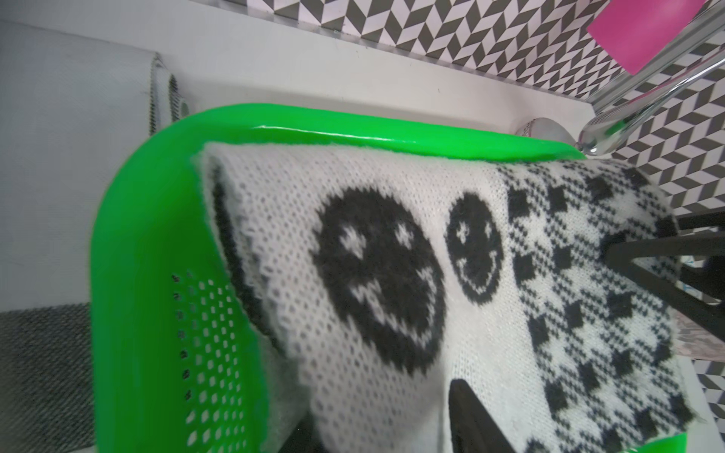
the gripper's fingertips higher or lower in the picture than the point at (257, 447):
Higher
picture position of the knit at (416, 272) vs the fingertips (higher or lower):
Higher
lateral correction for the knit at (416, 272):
Right
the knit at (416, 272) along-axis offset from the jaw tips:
2 cm
